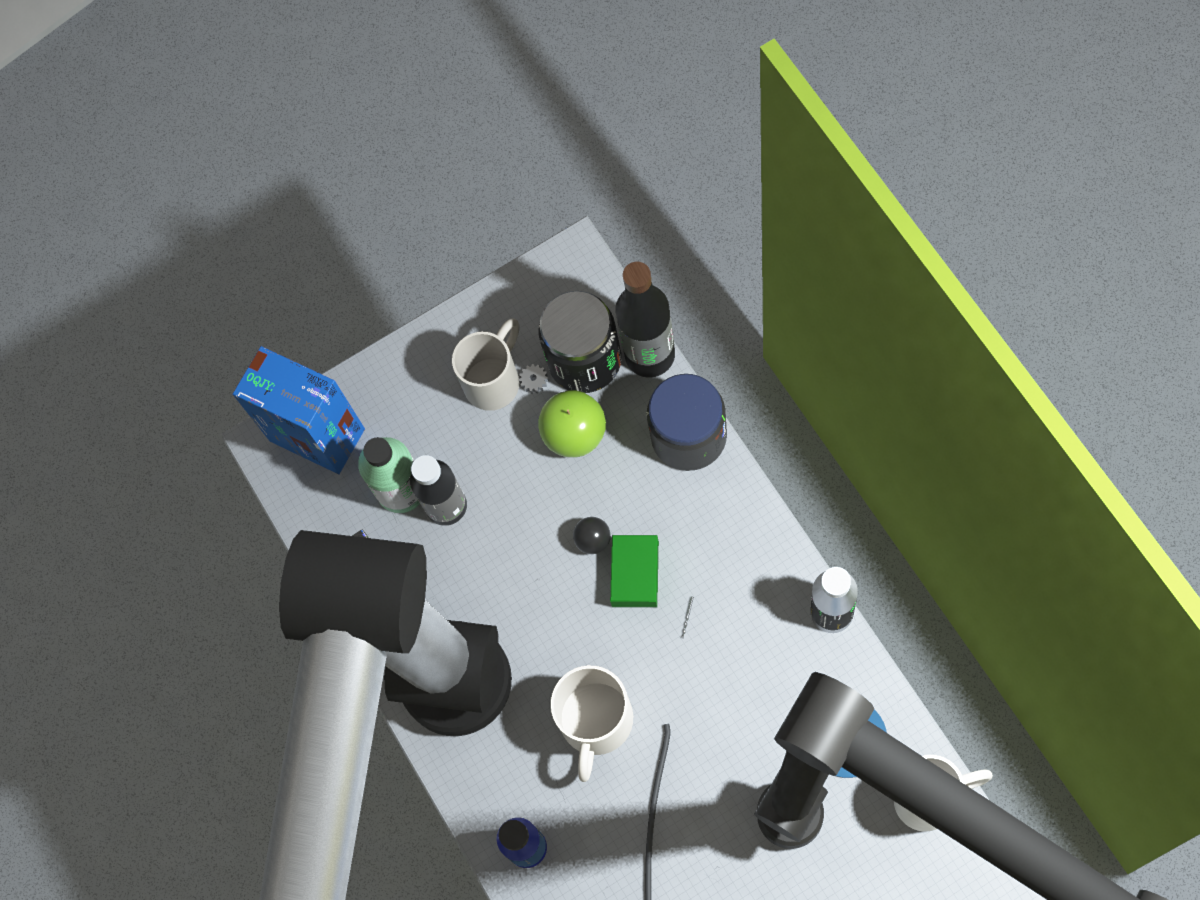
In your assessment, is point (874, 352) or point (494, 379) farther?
point (874, 352)

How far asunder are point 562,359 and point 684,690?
39.5 cm

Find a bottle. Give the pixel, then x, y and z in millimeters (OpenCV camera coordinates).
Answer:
(388,473), at (-234, 26, 2056)

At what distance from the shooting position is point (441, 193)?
325.2cm

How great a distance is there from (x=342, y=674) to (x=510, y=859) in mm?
481

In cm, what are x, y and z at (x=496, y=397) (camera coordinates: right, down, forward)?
(-12.0, -6.1, 215.7)

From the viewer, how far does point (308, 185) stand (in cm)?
328.0

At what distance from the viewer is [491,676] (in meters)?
2.011

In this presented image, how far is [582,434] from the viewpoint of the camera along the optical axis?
6.912 ft

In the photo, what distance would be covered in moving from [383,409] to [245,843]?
1022 mm

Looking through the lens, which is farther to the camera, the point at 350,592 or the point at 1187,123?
the point at 1187,123

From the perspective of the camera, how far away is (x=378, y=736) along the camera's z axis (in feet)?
9.698

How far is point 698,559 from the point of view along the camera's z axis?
6.933ft

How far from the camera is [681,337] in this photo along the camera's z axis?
3.127m

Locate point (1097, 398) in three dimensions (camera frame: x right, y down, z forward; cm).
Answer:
(81.0, -8.4, 303.0)

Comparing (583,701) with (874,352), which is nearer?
(583,701)

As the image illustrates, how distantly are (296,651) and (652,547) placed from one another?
1.094m

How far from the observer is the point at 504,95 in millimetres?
3303
